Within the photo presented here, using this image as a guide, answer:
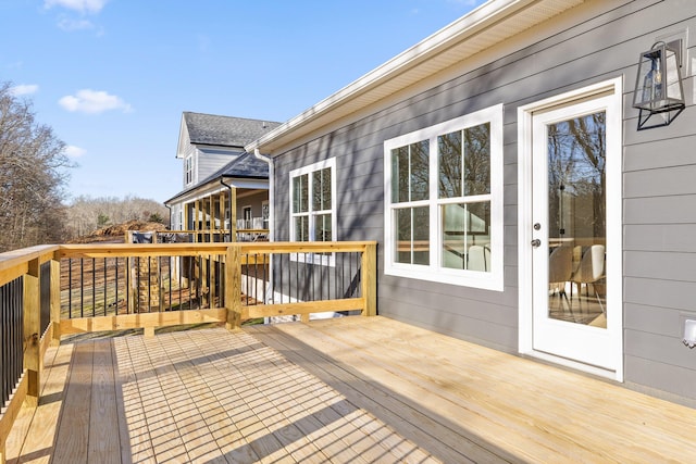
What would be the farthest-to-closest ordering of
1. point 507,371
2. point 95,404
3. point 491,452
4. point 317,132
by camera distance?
1. point 317,132
2. point 507,371
3. point 95,404
4. point 491,452

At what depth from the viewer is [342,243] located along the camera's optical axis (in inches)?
191

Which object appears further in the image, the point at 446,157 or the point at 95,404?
the point at 446,157

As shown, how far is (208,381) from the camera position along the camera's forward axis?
2.85 metres

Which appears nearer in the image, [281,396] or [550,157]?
[281,396]

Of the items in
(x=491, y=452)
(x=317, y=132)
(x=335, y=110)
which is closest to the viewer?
(x=491, y=452)

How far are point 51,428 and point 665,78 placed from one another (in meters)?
3.72

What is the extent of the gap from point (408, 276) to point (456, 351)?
120cm

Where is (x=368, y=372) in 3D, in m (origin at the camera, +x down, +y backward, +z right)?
(0.99, -2.98, 0.14)

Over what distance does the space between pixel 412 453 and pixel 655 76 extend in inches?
95.3

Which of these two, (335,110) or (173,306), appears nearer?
(335,110)

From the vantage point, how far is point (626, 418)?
2.16 meters

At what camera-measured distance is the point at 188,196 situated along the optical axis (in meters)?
14.1

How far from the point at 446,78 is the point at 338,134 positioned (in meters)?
2.20

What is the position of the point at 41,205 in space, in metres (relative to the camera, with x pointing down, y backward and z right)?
(-1.05, -17.00, -12.31)

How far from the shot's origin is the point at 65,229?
68.7 feet

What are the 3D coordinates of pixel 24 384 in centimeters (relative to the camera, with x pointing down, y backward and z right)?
(84, -234, -179)

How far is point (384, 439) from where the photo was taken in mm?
1966

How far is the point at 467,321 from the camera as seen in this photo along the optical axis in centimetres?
377

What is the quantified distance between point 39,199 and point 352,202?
1673cm

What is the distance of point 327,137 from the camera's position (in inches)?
244

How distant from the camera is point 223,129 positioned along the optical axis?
62.2ft

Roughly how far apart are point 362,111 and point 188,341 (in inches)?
131
